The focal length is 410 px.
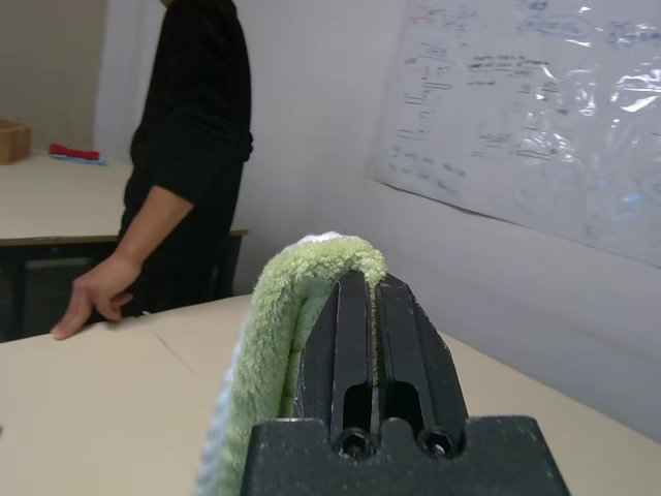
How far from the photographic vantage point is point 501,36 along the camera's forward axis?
1329 mm

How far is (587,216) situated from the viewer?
3.961ft

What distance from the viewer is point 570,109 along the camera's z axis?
1.220 meters

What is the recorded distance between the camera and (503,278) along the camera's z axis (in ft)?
4.521

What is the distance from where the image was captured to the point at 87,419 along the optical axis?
0.494 metres

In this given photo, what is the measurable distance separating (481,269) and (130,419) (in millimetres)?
1216

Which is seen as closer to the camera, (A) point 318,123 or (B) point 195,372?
(B) point 195,372

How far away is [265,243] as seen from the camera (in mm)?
2138

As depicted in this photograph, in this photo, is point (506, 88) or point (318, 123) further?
point (318, 123)

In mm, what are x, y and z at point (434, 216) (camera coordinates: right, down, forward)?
(405, -117, 1536)

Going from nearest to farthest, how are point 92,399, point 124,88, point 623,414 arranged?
1. point 92,399
2. point 623,414
3. point 124,88

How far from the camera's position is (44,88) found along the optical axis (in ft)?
8.145

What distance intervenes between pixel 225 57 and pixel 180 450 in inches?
26.91

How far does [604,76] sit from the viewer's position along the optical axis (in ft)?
3.811

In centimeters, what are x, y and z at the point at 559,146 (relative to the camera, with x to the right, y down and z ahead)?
(71.3, -31.0, 124.5)

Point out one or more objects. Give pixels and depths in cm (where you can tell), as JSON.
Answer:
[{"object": "towel", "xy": [273, 340]}, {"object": "person", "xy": [191, 155], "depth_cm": 75.3}]

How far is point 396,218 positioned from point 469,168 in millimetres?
346

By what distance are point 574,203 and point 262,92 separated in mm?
1521
